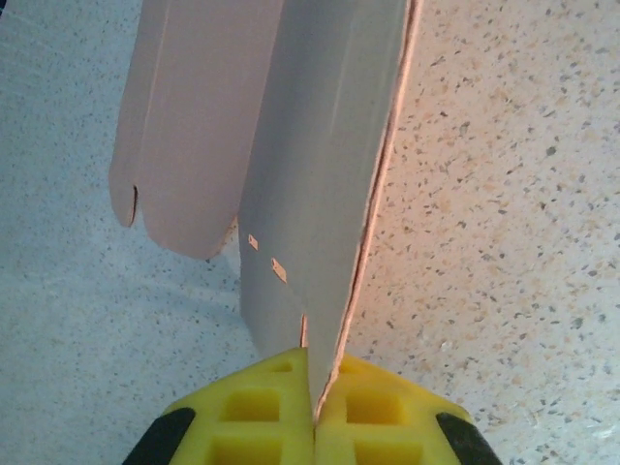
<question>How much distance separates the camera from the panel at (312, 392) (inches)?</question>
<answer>About 3 inches.</answer>
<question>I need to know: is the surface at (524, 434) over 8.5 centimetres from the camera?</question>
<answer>Yep</answer>
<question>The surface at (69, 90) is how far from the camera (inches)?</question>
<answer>Depth: 13 inches.</answer>
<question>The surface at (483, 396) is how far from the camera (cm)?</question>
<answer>That's 16 centimetres.</answer>
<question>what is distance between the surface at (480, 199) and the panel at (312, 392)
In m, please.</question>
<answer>roughly 0.13 metres</answer>
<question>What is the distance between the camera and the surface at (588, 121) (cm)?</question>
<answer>15 centimetres from the camera.</answer>
